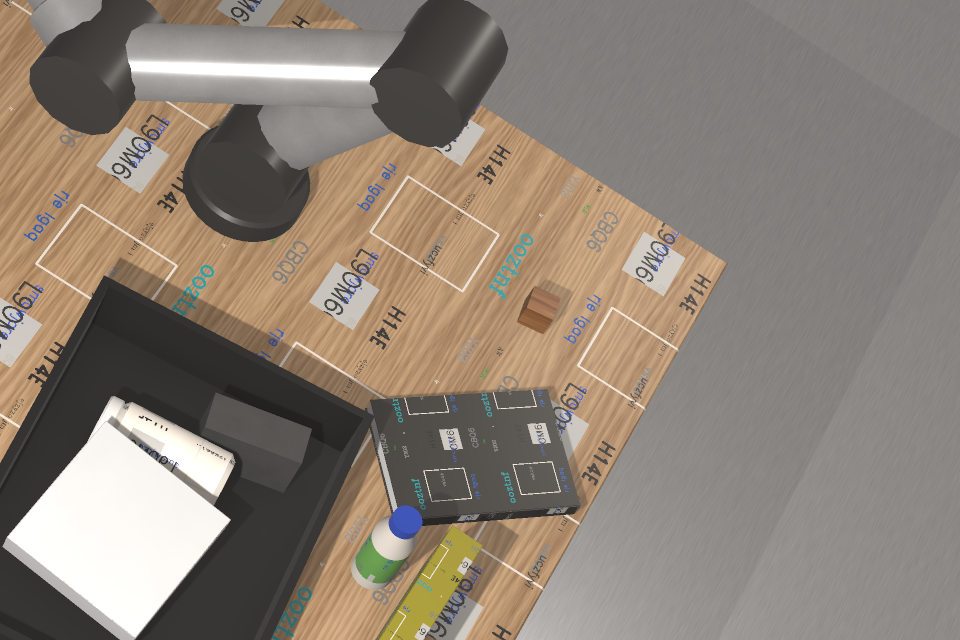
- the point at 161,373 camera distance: 3.14 m
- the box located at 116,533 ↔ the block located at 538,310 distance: 0.57 m
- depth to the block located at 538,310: 3.30 m
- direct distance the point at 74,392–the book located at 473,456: 0.41 m
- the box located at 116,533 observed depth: 2.95 m
